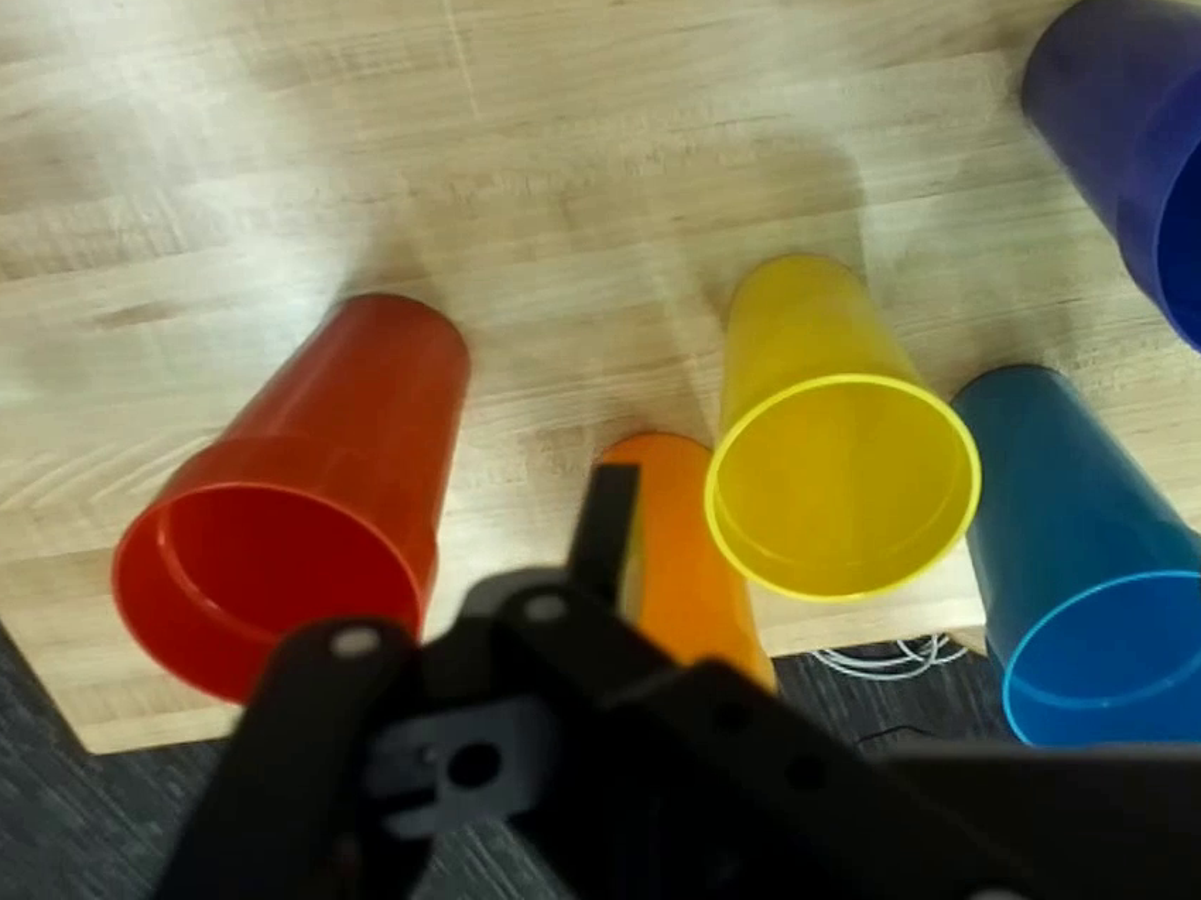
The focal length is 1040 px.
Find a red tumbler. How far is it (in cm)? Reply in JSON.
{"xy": [358, 448], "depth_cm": 32.8}
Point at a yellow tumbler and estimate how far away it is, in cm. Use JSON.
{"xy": [845, 483], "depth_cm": 37.9}
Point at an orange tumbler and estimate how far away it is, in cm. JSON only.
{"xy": [690, 575], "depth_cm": 36.7}
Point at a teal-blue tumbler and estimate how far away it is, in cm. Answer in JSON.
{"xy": [1107, 561], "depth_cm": 32.5}
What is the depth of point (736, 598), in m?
0.372
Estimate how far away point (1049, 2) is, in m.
0.376
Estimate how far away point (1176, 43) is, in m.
0.292
